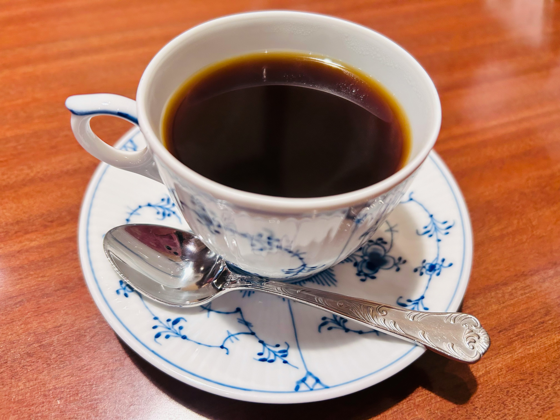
What distance separates the white saucer from the camera in millimeters? No need to be exact. Number only.
Answer:
194
I'm trying to tell which is farther from the camera, the cup rim or the silver spoon.
Answer:
silver spoon
How far away from the viewer does the surface at 8,124 sit in millimeters? No need to be exact. Number only.
Answer:
262
Looking from the camera, how much further away is the surface at 46,206 than the surface at 174,358 in millimeters? No need to be exact. Number only.
Answer:
54
Along the viewing direction, how far away is the surface at 270,20 in millimeters? No need to be exact. Number only.
Answer:
213
